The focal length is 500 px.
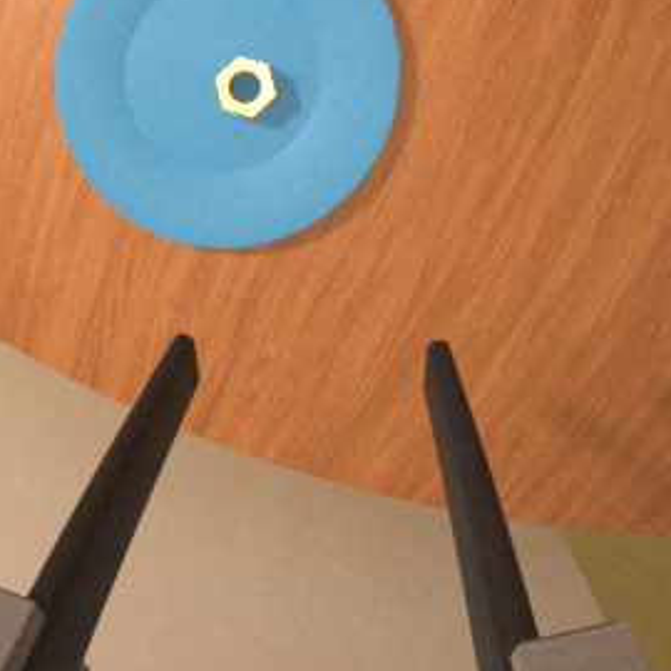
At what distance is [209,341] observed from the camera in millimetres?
361

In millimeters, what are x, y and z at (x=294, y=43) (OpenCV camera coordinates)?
(-25, -173, 262)

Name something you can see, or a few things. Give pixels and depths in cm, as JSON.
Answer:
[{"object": "nut", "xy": [227, 95], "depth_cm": 26.0}, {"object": "plate", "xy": [172, 55], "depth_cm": 26.1}]

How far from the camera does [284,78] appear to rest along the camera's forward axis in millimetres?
272

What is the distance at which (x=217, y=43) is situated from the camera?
25.9 cm

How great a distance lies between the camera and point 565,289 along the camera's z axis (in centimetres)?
35.8

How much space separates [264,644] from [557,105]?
23.40 inches

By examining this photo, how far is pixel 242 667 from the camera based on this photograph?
0.462 metres

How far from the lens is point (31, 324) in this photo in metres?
0.352

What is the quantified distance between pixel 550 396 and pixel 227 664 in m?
0.423

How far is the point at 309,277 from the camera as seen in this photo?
0.340 meters

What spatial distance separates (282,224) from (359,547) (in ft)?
1.808

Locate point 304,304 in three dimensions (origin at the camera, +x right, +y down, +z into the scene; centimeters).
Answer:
(-2.2, -2.2, 35.0)

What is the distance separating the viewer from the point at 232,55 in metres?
0.263
